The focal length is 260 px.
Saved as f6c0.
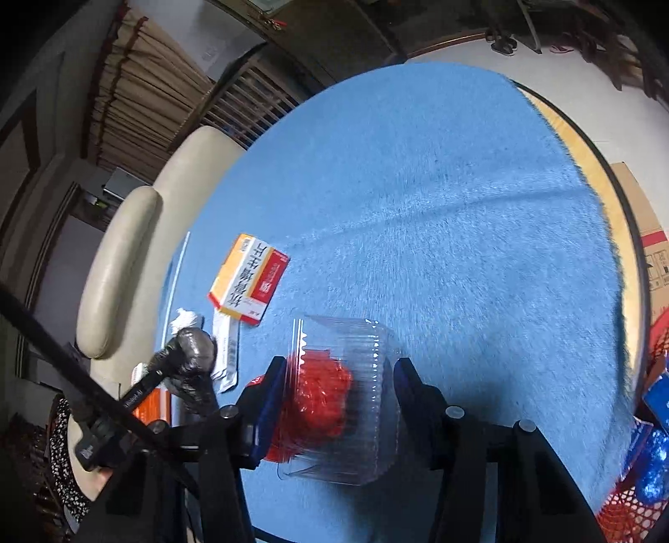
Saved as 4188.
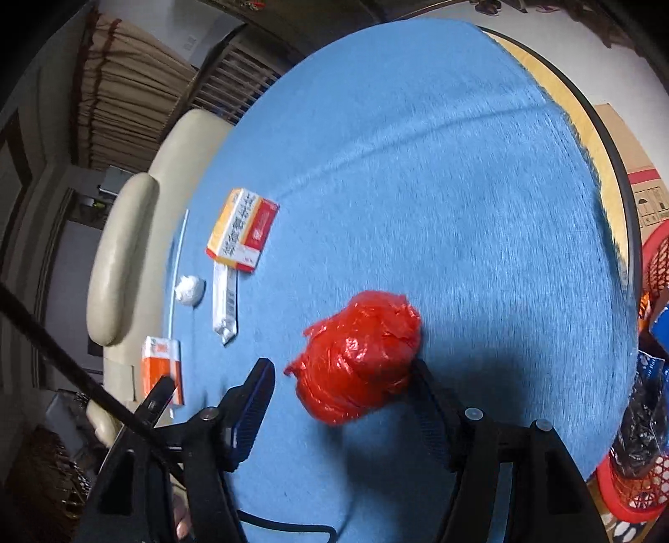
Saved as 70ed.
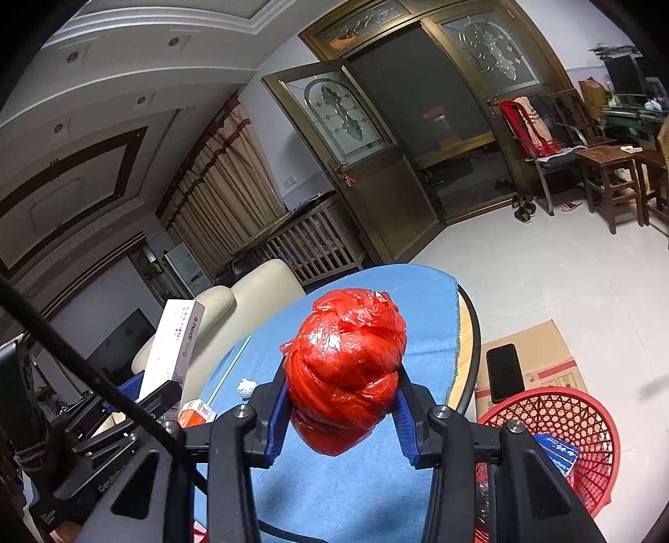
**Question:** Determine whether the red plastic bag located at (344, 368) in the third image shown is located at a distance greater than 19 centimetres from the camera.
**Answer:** No

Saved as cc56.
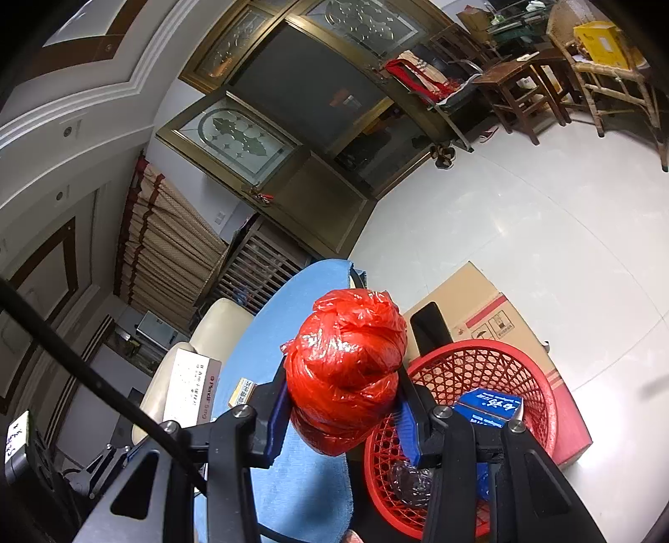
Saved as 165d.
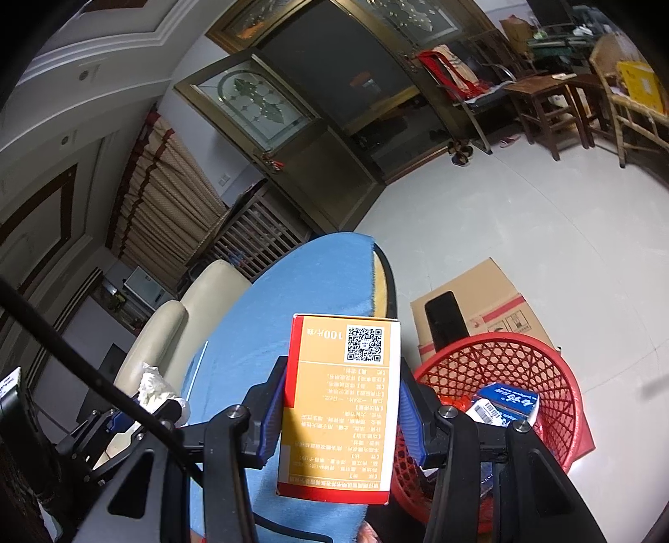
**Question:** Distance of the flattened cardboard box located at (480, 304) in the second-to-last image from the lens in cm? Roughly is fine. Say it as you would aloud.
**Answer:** Forty-five centimetres

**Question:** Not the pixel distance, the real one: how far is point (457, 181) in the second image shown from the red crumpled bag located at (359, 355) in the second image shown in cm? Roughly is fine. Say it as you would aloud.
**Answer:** Twelve centimetres

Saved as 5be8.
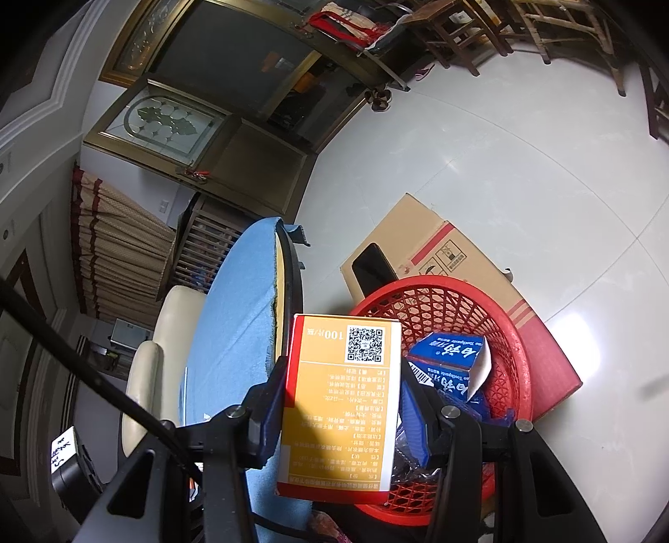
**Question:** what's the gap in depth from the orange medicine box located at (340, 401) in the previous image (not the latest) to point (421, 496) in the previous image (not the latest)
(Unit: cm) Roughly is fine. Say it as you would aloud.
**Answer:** Eleven centimetres

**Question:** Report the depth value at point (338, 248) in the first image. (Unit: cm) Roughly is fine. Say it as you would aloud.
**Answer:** Twenty-three centimetres

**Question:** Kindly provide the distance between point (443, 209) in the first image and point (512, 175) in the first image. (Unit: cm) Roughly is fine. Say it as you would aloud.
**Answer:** Six centimetres

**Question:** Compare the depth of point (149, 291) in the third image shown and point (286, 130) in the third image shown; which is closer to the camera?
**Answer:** Point (286, 130) in the third image shown

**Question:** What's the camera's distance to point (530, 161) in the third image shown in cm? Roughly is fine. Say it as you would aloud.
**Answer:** One hundred fifty-five centimetres

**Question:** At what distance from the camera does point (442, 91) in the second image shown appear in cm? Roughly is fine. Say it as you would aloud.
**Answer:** Sixteen centimetres

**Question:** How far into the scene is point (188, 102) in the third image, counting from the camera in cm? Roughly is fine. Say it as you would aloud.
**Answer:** Two hundred nineteen centimetres

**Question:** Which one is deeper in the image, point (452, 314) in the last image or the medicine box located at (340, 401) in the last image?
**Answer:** Point (452, 314) in the last image

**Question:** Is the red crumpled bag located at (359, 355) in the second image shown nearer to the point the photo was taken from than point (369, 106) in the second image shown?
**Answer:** Yes

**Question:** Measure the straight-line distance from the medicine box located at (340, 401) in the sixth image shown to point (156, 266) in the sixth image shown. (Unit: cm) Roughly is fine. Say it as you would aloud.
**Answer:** Three hundred eighty-seven centimetres

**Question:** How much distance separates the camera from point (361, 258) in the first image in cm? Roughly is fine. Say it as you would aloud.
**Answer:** Twenty-one centimetres

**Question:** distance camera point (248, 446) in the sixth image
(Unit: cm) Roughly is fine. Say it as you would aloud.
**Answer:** Six centimetres

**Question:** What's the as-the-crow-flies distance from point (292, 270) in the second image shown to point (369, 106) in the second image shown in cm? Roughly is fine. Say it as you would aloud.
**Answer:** Eighteen centimetres

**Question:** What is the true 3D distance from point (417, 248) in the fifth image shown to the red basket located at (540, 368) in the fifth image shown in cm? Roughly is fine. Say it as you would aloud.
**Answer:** One hundred thirty-five centimetres

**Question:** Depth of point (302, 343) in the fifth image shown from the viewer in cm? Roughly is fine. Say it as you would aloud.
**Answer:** Eleven centimetres

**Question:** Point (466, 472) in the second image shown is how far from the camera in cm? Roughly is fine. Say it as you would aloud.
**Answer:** Five centimetres

